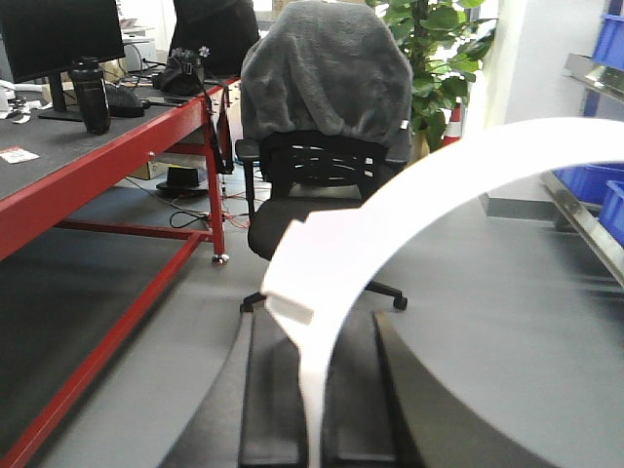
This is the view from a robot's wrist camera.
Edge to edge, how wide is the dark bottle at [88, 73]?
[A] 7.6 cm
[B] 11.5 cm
A
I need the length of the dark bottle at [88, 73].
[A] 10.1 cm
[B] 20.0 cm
B
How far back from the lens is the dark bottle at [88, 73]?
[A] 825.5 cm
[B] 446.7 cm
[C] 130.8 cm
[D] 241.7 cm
C
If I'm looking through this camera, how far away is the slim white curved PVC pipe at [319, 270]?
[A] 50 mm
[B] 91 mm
B
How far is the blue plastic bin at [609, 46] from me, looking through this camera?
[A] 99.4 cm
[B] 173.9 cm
B
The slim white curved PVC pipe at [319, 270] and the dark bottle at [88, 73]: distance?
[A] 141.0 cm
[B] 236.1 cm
A
